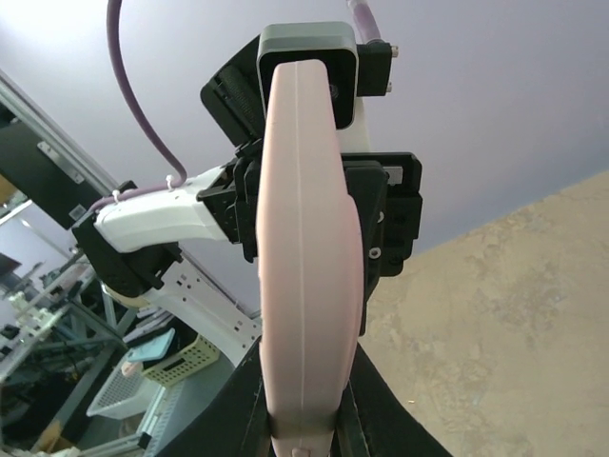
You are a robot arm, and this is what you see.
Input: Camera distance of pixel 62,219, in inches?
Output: From the viewpoint of this photo, pixel 62,219 is 31.0in away.
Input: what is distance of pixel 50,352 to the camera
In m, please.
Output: Pixel 50,352 is at a depth of 3.170m.
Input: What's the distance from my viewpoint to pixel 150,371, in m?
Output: Seen from the camera, pixel 150,371 lies at a depth of 0.922m.
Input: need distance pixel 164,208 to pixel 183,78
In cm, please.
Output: The real-world distance between pixel 164,208 and pixel 183,78 is approximately 39.3cm.
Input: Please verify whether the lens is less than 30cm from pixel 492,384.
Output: No.
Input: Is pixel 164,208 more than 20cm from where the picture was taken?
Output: Yes.
